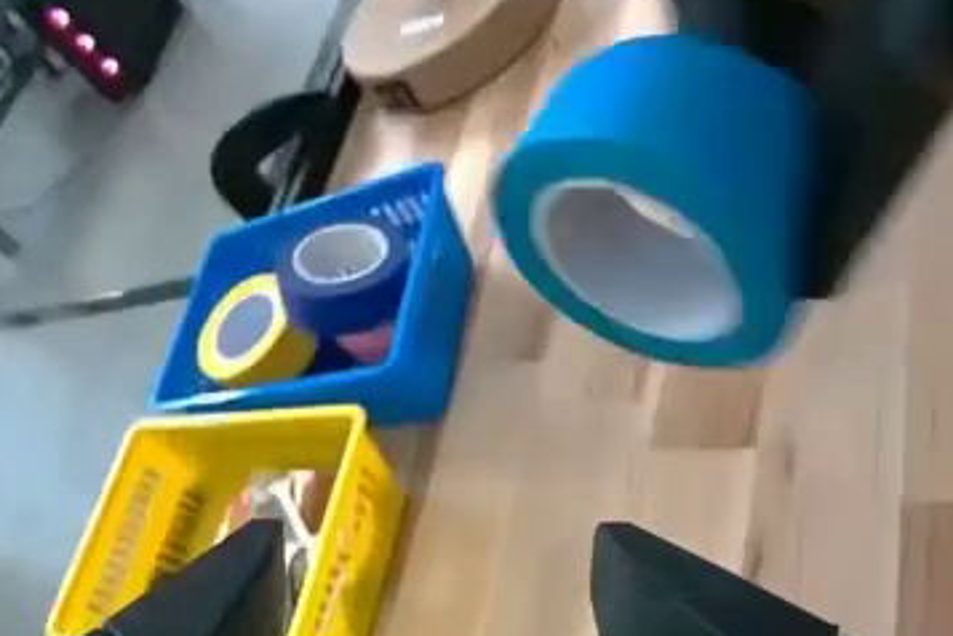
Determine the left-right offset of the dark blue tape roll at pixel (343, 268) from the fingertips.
Approximately 2.1cm to the left.

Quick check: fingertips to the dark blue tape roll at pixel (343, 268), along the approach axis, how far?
30.6cm from the fingertips.

